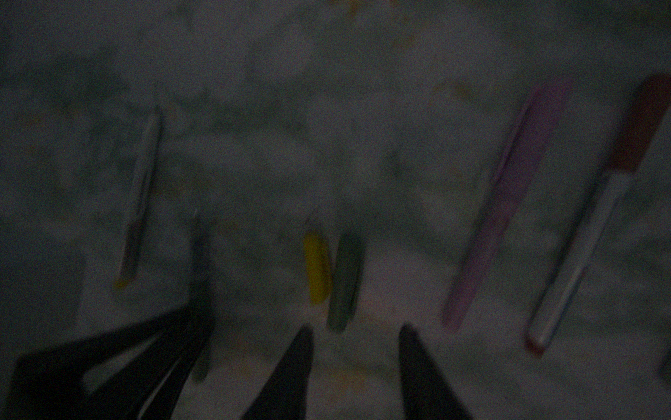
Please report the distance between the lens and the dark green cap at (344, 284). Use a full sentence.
Relative to the camera, the dark green cap at (344, 284) sits at a depth of 0.142 m.
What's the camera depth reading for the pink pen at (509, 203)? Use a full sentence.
The distance between the lens and the pink pen at (509, 203) is 0.120 m.
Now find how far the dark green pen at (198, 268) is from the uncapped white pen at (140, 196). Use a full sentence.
In the real scene, the uncapped white pen at (140, 196) and the dark green pen at (198, 268) are separated by 0.063 m, point to point.
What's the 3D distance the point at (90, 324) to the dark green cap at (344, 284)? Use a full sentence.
A string stretched from the point at (90, 324) to the dark green cap at (344, 284) would measure 0.234 m.
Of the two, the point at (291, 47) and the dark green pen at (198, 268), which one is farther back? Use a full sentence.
Of the point at (291, 47) and the dark green pen at (198, 268), the camera is farther from the dark green pen at (198, 268).
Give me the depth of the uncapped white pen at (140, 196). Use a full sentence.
The distance from the camera to the uncapped white pen at (140, 196) is 0.164 m.
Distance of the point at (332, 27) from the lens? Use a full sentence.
Relative to the camera, the point at (332, 27) sits at a depth of 0.134 m.
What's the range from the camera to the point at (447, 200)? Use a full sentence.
Along the camera's viewing axis, the point at (447, 200) is 0.136 m out.
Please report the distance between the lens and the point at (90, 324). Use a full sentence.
From where the picture was taken, the point at (90, 324) is about 0.200 m away.
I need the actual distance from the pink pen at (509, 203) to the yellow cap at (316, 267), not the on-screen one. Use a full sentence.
The pink pen at (509, 203) and the yellow cap at (316, 267) sit about 0.112 m from each other.
